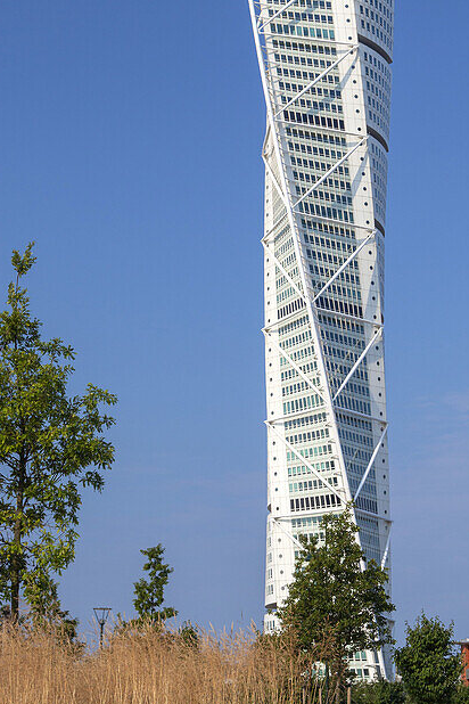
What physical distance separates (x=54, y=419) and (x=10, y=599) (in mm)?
3004

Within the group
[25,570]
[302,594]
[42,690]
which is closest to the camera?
[42,690]

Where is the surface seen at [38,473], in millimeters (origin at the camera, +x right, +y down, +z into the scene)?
(-3270, 2025, 20689)

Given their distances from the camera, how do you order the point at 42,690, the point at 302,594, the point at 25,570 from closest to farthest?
the point at 42,690, the point at 25,570, the point at 302,594

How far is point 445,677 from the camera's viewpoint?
43.2m

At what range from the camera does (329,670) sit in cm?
2935

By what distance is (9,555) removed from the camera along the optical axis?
2004cm

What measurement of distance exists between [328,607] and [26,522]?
14.3 metres

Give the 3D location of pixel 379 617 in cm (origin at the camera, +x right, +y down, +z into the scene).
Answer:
(419, 767, 3533)

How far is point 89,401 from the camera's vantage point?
21.3m

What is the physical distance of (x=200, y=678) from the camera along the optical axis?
42.5ft

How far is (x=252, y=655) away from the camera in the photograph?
13.4 m

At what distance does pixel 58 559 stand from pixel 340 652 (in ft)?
45.9

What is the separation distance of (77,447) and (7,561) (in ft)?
7.07

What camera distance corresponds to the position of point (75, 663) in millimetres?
12956

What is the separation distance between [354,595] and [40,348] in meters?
14.5

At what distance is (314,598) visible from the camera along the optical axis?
32.9 meters

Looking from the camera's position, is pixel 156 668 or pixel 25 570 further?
pixel 25 570

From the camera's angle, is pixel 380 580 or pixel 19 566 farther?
pixel 380 580

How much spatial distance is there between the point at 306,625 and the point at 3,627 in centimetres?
1869

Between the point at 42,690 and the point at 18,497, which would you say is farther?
the point at 18,497

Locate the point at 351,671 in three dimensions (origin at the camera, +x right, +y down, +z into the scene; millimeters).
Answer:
(3337, 9132, 35066)

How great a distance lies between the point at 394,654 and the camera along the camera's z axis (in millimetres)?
47213
